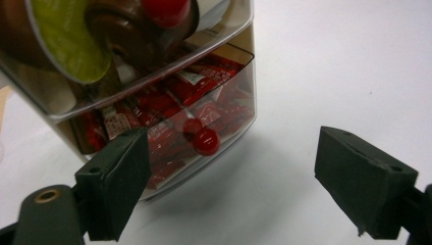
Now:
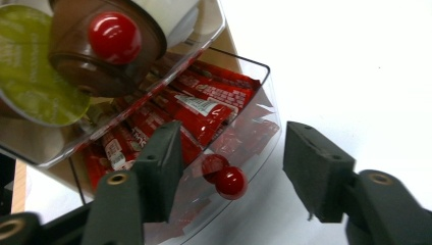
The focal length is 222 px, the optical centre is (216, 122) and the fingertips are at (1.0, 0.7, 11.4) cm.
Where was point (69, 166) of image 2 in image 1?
[72, 128]
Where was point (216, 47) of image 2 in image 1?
[234, 43]
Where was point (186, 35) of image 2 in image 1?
[215, 22]
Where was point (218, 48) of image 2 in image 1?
[235, 45]
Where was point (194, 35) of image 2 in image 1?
[219, 26]
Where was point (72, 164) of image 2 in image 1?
[74, 127]
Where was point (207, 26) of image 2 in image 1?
[233, 19]
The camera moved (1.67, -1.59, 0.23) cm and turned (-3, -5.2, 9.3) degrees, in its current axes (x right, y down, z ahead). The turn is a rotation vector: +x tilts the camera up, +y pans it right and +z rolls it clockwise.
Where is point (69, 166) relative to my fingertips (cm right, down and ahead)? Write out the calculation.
Match in image 1: (72, 128)
Lens distortion: small
Without the rotation = (72, 128) rotated by (3, 5.2, -9.3) degrees = (101, 137)
Disparity in x = 101 - 69 = 32 px
Pixels from centre = 101 - 216 = -115 px
Depth = (focal length * move right - pixels from centre * move ahead) / disparity = (222 * 1.67 - (-115) * 0.23) / 32 = (370.74 - (-26.45)) / 32 = 397.19 / 32 = 12.4 cm
Right of the camera = (x - centre x) * depth / focal length = (69 - 216) * 12.4 / 222 = -8.2 cm
Down from the camera = (y - centre y) * depth / focal length = (166 - 122) * 12.4 / 222 = 2.5 cm
From the fingertips = (right, down, depth) - fingertips = (-8.2, 2.5, 12.4) - (1.0, 0.7, 11.4) = (-9.2, 1.8, 1.0) cm
Would the fingertips close on that exact spot? no
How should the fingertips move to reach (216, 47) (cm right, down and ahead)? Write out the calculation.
Match in image 1: (234, 43)
Lens distortion: small
Without the rotation = (234, 43) rotated by (3, 5.2, -9.3) degrees = (241, 25)
Disparity in x = 241 - 216 = 25 px
Pixels from centre = 241 - 216 = 25 px
Depth = (focal length * move right - pixels from centre * move ahead) / disparity = (222 * 1.67 - 25 * 0.23) / 25 = (370.74 - 5.75) / 25 = 364.99 / 25 = 14.6 cm
Right of the camera = (x - centre x) * depth / focal length = (216 - 216) * 14.6 / 222 = 0.0 cm
Down from the camera = (y - centre y) * depth / focal length = (47 - 122) * 14.6 / 222 = -4.9 cm
From the fingertips = (right, down, depth) - fingertips = (0.0, -4.9, 14.6) - (1.0, 0.7, 11.4) = (-1.0, -5.6, 3.2) cm
Would the fingertips close on that exact spot? no
